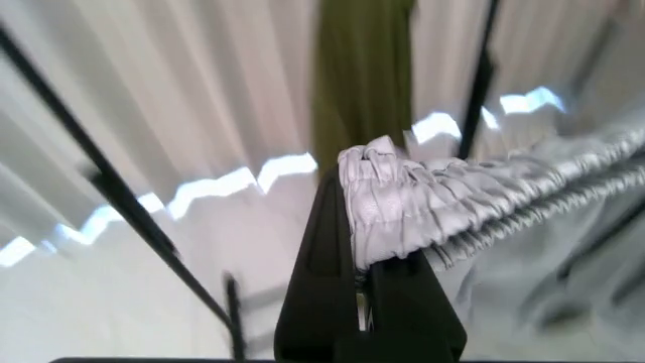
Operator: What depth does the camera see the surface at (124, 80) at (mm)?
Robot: 1099 millimeters
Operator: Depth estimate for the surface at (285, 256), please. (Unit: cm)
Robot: 125.1 centimeters
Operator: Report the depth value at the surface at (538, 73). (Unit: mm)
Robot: 1525 millimeters
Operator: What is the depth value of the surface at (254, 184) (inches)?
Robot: 58.8 inches
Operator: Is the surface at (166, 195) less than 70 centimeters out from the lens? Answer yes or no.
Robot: no
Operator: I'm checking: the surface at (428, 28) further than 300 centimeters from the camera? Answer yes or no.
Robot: no
